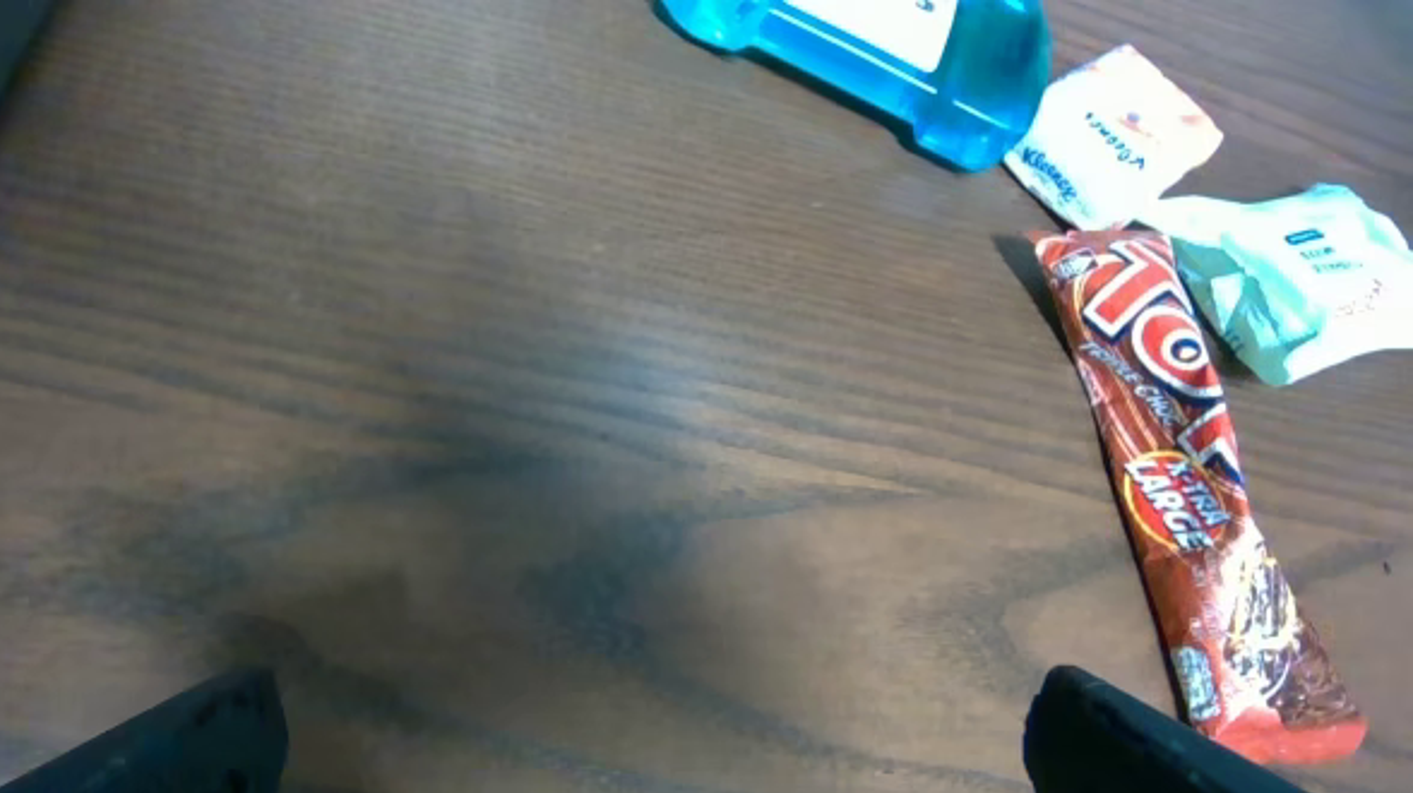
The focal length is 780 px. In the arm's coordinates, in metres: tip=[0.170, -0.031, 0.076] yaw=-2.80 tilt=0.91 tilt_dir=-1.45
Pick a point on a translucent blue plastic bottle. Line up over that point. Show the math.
Translucent blue plastic bottle: at (940, 61)
Where the gripper would land: (535, 740)
Gap right in the image ~ 0.115 m
Gap up in the image ~ 0.209 m
Image right, in the arm's axes = (cos(yaw), sin(yaw)) = (cos(-2.80), sin(-2.80)) = (-0.942, -0.335)
Image up, in the arm's axes = (-sin(yaw), cos(yaw)) = (0.335, -0.942)
Move = gap right * image right + gap up * image up = 0.115 * (-0.942, -0.335) + 0.209 * (0.335, -0.942) = (-0.038, -0.235) m
Goal = tip + move = (0.170, -0.031) + (-0.038, -0.235) = (0.132, -0.266) m
Length of the move = sqrt((-0.038)**2 + (-0.235)**2) = 0.238 m
Lined up before the move (within 0.02 m)? 0.238 >= 0.02, so no
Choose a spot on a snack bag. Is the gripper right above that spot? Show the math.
Snack bag: at (1265, 698)
Where the gripper would land: (535, 740)
Gap right in the image ~ 0.200 m
Gap up in the image ~ 0.013 m
Image right, in the arm's axes = (cos(yaw), sin(yaw)) = (cos(-2.80), sin(-2.80)) = (-0.942, -0.335)
Image up, in the arm's axes = (-sin(yaw), cos(yaw)) = (0.335, -0.942)
Move = gap right * image right + gap up * image up = 0.200 * (-0.942, -0.335) + 0.013 * (0.335, -0.942) = (-0.184, -0.079) m
Goal = tip + move = (0.170, -0.031) + (-0.184, -0.079) = (-0.014, -0.110) m
Length of the move = sqrt((-0.184)**2 + (-0.079)**2) = 0.200 m
Lined up (within 0.02 m)? 0.200 >= 0.02, so no
